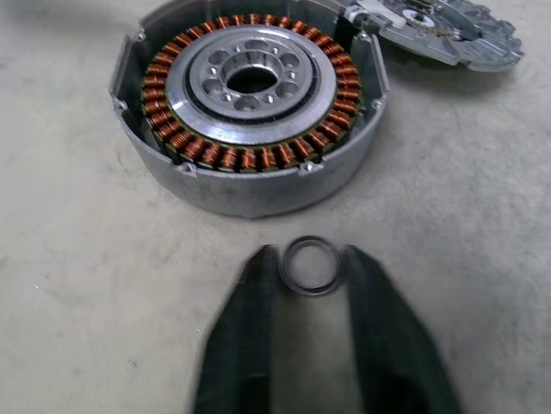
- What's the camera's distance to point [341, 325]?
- It's 10.0 cm away.
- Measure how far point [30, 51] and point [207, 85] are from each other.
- Just about 10.4 cm.
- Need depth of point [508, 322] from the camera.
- 10.2 cm from the camera.
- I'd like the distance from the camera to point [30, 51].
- Point [30, 51] sits about 15.5 cm away.
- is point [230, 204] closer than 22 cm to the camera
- Yes.
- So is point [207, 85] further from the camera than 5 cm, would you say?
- Yes.
